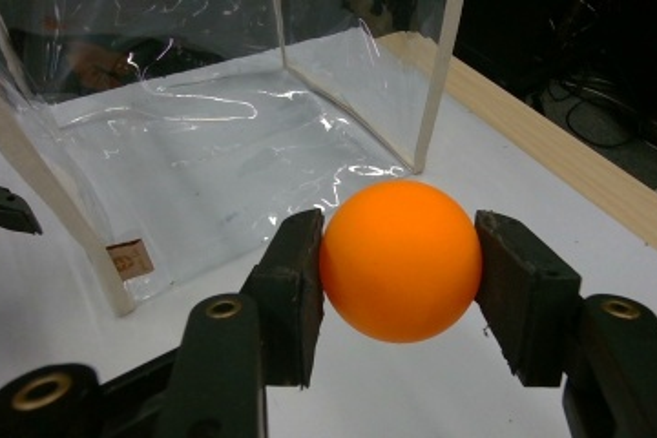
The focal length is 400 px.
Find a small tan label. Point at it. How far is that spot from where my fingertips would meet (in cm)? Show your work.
Where the fingertips would meet: pixel (397, 241), depth ~ 11.2 cm
Small tan label: pixel (128, 252), depth ~ 21.5 cm
Ahead = object depth - fingertip depth = 21.5 - 11.2 = 10.3 cm
Right of the fingertips ~ -13.8 cm
Down from the fingertips ~ 1.2 cm
Total distance = sqrt(ahead**2 + right**2 + down**2) = sqrt(10.3**2 + (-13.8)**2 + 1.2**2) = 17.3 cm
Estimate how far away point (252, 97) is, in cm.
39.0
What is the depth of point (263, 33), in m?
0.403
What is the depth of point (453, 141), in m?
0.381
